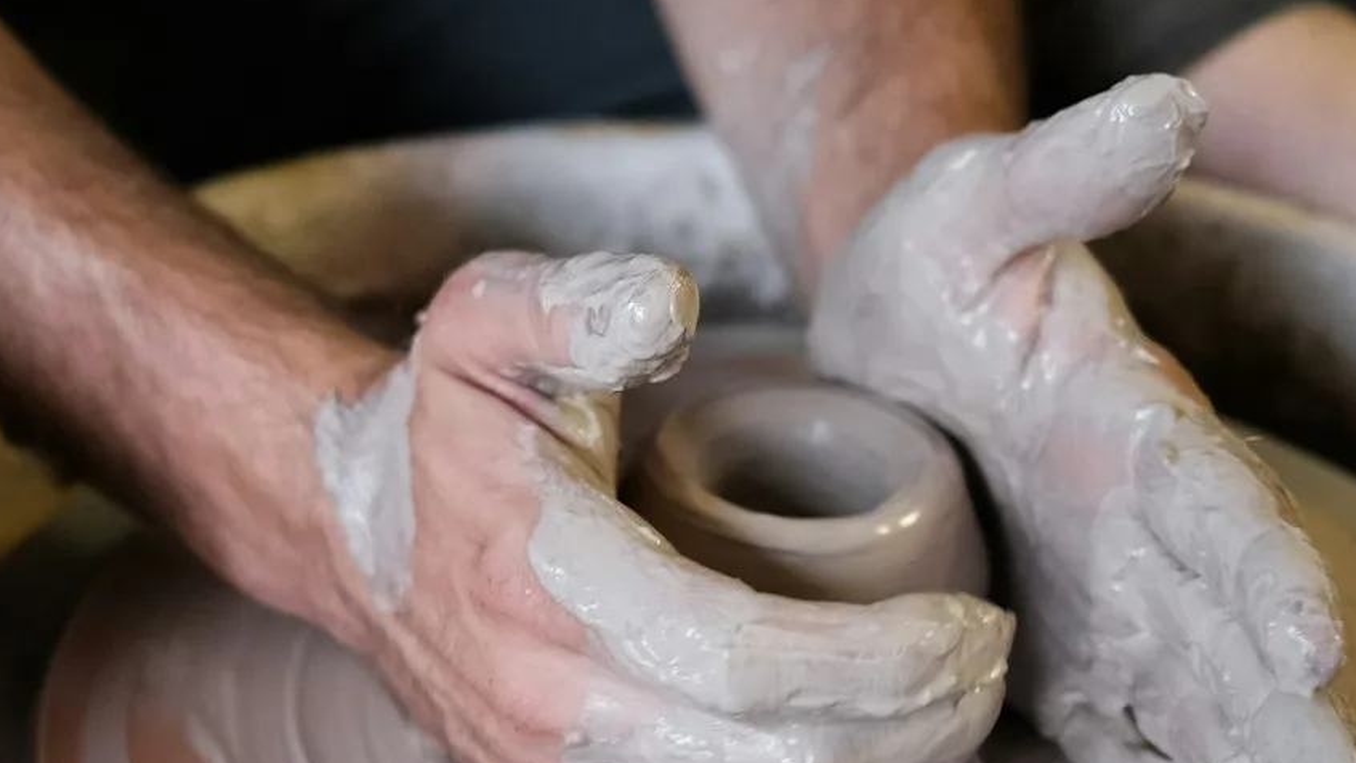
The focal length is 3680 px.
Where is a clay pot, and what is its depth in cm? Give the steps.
Location: (813, 492)
Edges: (641, 456), (980, 529)
Size in the image = √((980 - 641)² + (529 - 456)²) = 347 px
True size ≈ 6.8 cm
Depth = focal length · true size / size in the image = 3680 · 6.8 / 347 = 72.1 cm
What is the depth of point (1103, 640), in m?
0.71
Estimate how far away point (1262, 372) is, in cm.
89.8
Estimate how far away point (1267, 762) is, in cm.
65.7
